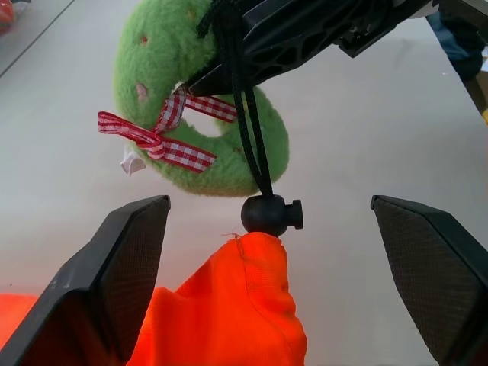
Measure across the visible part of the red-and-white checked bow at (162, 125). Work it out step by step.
Real size ≈ 2.5 cm
Endpoints: (151, 158), (176, 89)
Apparent size = sqrt((176 - 151)^2 + (158 - 89)^2) = 73 px
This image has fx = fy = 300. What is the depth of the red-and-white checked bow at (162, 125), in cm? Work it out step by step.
Depth = focal length * real size / apparent size = 300 * 2.5 / 73 = 10.3 cm
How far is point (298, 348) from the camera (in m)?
0.08
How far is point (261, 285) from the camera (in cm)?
9.2
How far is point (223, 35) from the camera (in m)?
0.10
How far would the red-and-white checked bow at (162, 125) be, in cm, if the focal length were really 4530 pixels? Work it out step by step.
Depth = focal length * real size / apparent size = 4530 * 2.5 / 73 = 155.1 cm
